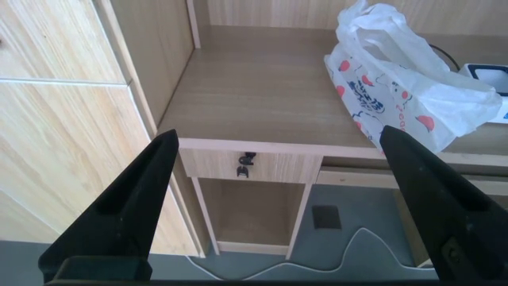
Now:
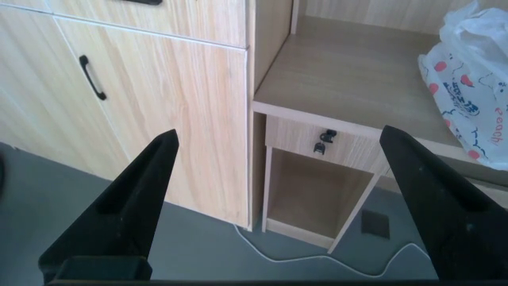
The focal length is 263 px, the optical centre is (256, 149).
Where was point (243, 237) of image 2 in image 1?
[197, 266]
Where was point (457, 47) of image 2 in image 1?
[353, 47]
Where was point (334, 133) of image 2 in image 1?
[253, 155]
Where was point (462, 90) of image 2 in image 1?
[366, 89]
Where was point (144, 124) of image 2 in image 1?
[41, 178]
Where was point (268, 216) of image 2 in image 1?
[218, 239]
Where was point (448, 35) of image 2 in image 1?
[343, 35]
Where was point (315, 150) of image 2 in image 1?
[238, 174]
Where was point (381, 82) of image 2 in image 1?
[293, 89]
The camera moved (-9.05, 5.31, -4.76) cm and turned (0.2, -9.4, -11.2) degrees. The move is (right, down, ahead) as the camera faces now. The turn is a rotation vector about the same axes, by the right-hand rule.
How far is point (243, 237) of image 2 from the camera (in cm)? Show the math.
Match in image 1: (197, 266)
Lens distortion: small
With the camera's turn undone = (197, 266) rotated by (-0.2, 9.4, 11.2) degrees = (220, 254)
Parallax in x = 220 − 243 = -23 px
Pixels from centre = 220 − 256 = -36 px
Depth = (focal length × move right − pixels from centre × move ahead) / parallax = (263 × (-9.05) − (-36) × (-4.76)) / (-23) = (-2380.15 − 171.36) / (-23) = -2551.51 / (-23) = 110.9 cm
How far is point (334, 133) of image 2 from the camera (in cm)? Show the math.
Match in image 1: (253, 155)
Lens distortion: small
With the camera's turn undone = (253, 155) rotated by (-0.2, 9.4, 11.2) degrees = (295, 160)
Parallax in x = 295 − 334 = -39 px
Pixels from centre = 295 − 256 = 39 px
Depth = (focal length × move right − pixels from centre × move ahead) / parallax = (263 × (-9.05) − 39 × (-4.76)) / (-39) = (-2380.15 − (-185.64)) / (-39) = -2194.51 / (-39) = 56.3 cm
